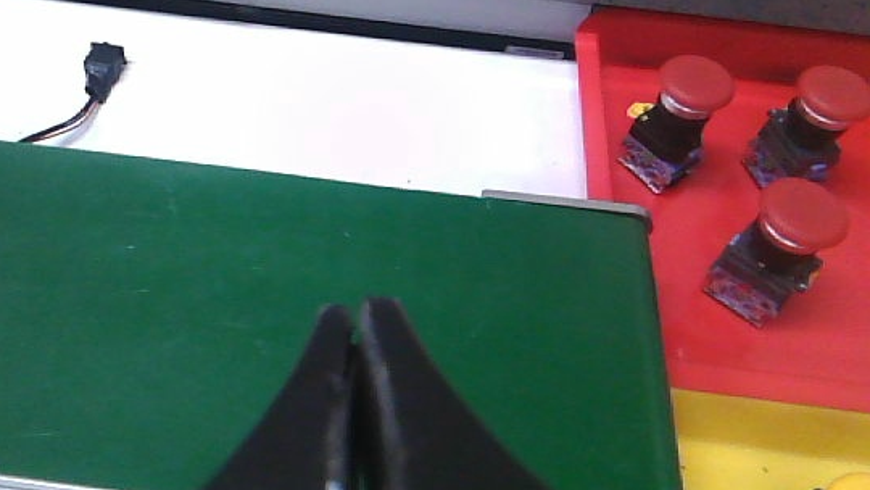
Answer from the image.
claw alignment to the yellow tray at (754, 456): Right 18.0 centimetres / down 18.9 centimetres.
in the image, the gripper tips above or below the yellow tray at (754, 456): Above.
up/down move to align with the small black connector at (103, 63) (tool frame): Down 5.2 centimetres.
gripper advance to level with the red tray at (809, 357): 23.8 centimetres.
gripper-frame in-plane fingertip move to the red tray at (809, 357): Right 22.2 centimetres / down 16.4 centimetres.
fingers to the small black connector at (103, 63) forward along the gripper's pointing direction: 38.0 centimetres.
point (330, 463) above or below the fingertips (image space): Below.
